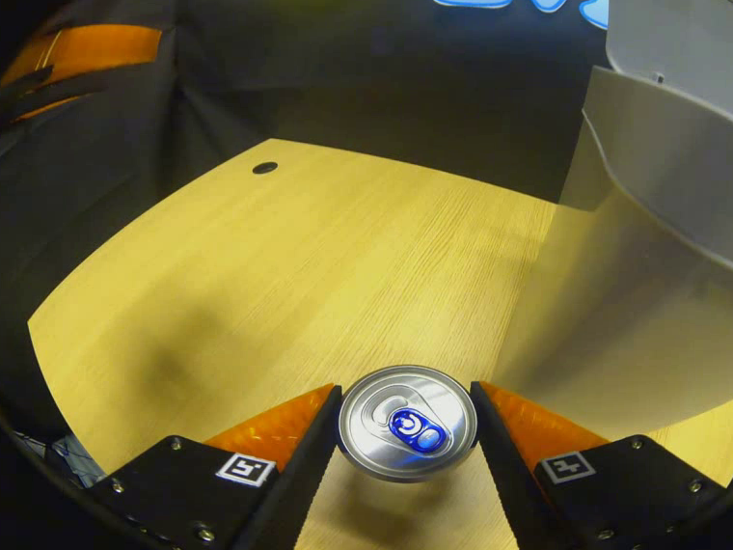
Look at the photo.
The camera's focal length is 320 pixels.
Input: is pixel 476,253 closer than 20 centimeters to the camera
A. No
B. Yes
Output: A.
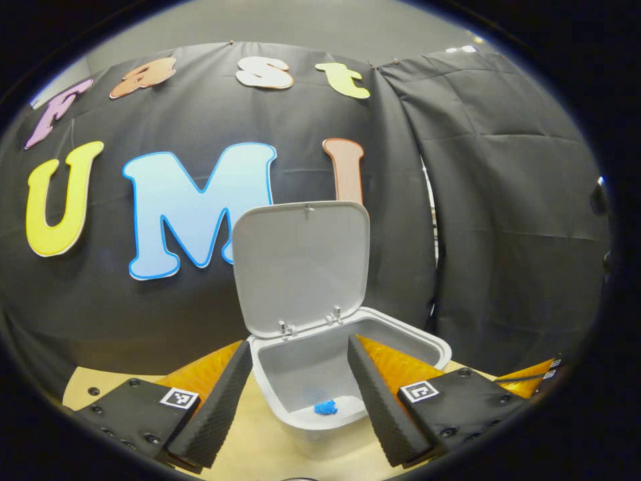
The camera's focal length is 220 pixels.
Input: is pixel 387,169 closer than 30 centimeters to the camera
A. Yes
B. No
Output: B.
